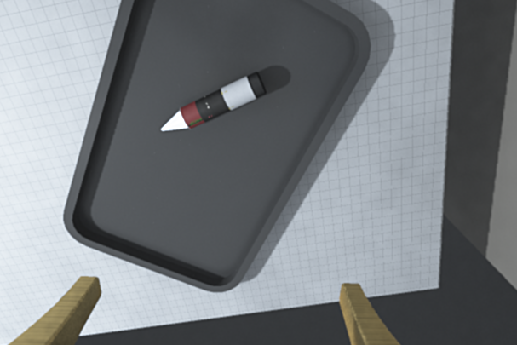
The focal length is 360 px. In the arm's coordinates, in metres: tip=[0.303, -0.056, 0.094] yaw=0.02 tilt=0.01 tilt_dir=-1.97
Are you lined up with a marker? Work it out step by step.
Marker: pixel (218, 103)
Going straight down, the gripper lands at: (243, 135)
Error right in the image ≈ -0.018 m
Error up in the image ≈ 0.028 m
Image right, in the arm's axes = (cos(yaw), sin(yaw)) = (cos(0.02), sin(0.02)) = (1.000, 0.020)
Image up, in the arm's axes = (-sin(yaw), cos(yaw)) = (-0.020, 1.000)
Move = error right × image right + error up × image up = -0.018 × (1.000, 0.020) + 0.028 × (-0.020, 1.000) = (-0.019, 0.028) m
Goal = tip + move = (0.303, -0.056) + (-0.019, 0.028) = (0.284, -0.028) m
Distance to move = √((-0.019)² + 0.028²) = 0.034 m
Lined up (within 0.02 m)? 0.034 ≥ 0.02, so no
